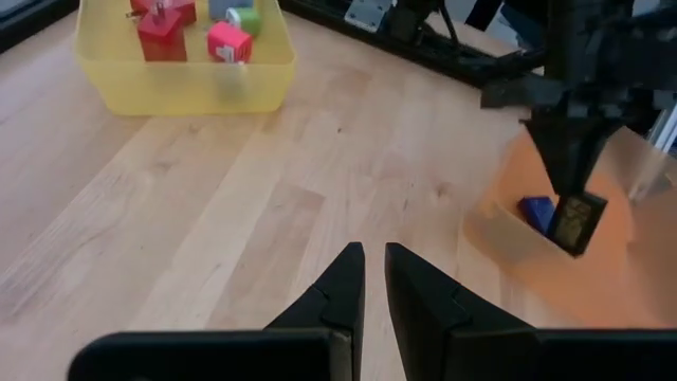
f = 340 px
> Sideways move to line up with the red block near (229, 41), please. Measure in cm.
Left 13.5 cm.
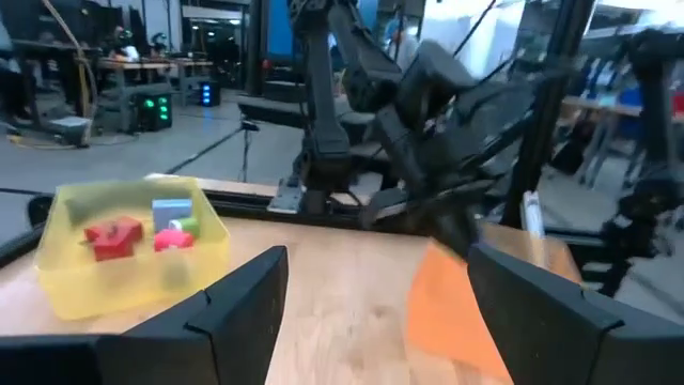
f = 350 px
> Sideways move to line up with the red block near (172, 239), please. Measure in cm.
Left 24.3 cm.
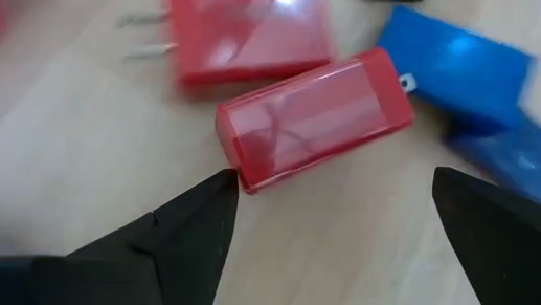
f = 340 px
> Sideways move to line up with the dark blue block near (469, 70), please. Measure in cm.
Right 5.8 cm.
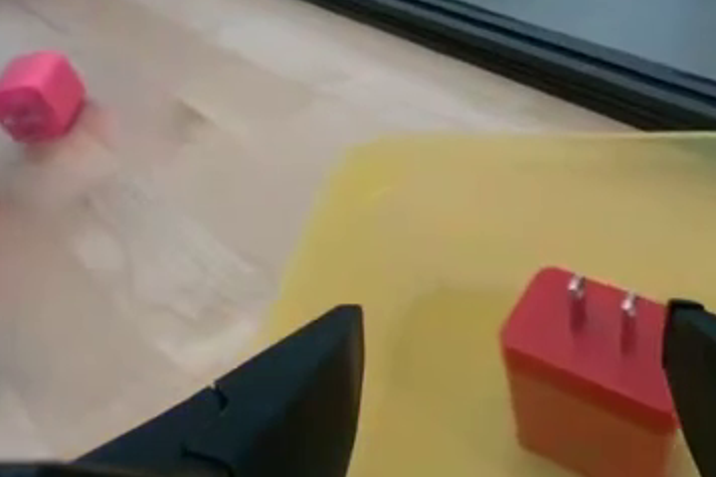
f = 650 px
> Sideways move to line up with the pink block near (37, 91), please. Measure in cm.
Left 22.9 cm.
